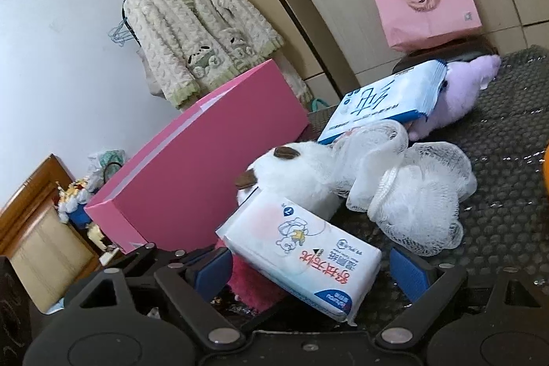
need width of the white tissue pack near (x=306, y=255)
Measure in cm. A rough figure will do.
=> 4 centimetres
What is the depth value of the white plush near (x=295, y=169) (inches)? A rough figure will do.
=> 8 inches
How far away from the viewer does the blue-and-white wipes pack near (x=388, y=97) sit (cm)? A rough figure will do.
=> 24 centimetres
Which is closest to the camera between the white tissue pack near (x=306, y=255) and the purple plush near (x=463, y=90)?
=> The white tissue pack
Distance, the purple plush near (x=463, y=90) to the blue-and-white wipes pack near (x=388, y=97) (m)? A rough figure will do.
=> 0.07 metres
